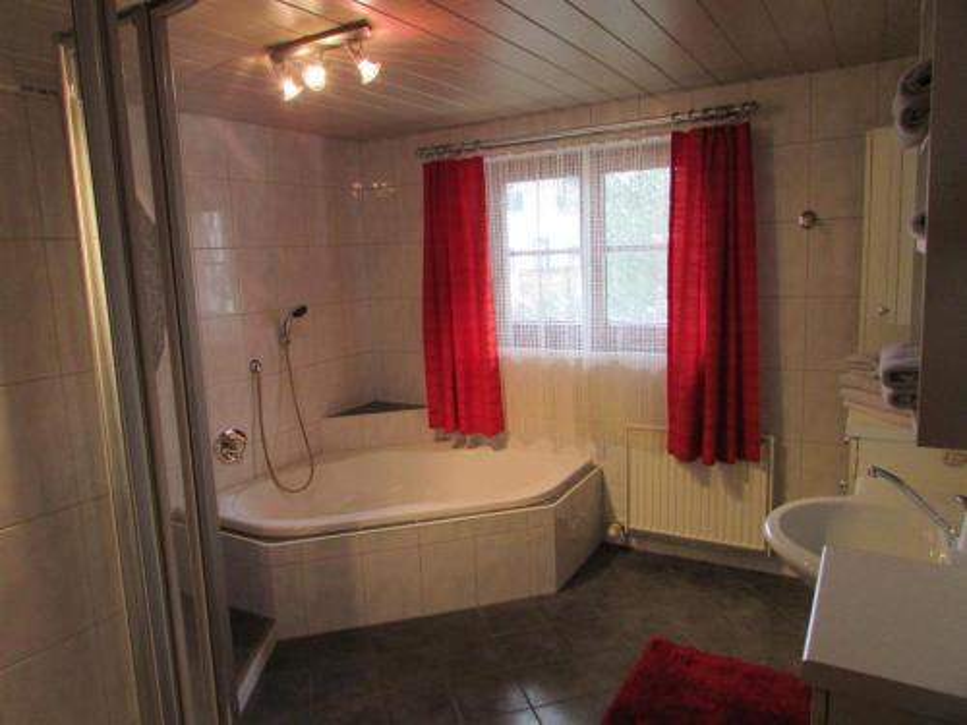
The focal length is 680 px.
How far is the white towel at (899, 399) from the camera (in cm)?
97.1
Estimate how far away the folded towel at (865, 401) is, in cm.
183.0
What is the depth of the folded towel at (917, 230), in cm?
89.8
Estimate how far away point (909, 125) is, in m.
0.907
